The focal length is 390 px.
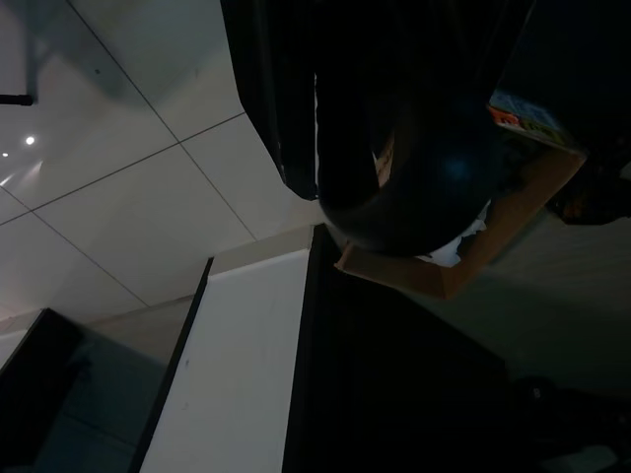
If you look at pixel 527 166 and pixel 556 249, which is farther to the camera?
pixel 556 249

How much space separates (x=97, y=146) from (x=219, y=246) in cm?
34.9

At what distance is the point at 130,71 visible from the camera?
2.269 ft

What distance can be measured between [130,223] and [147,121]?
0.940 feet

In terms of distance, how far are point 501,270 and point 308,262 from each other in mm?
477

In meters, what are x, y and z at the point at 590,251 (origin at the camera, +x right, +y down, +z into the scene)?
(0.622, 0.019, 0.868)

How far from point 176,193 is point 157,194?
4.8 cm

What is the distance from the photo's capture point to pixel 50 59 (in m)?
0.686

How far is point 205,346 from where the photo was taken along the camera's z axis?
806 mm

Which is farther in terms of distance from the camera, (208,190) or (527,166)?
(208,190)

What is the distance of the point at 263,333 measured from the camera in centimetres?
75.8

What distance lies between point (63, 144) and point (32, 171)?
0.129 m

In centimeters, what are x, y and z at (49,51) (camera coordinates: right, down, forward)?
(-47.5, -34.1, 67.5)

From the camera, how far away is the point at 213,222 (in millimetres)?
920

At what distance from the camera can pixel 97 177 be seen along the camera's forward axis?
33.88 inches

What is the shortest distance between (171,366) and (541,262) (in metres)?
0.871

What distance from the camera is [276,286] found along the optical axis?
832 mm

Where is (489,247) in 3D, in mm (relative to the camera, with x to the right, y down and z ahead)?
(329, 9, 731)

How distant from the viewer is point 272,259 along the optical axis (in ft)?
2.930

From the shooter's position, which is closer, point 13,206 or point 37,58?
point 37,58

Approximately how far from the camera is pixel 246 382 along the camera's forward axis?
693mm
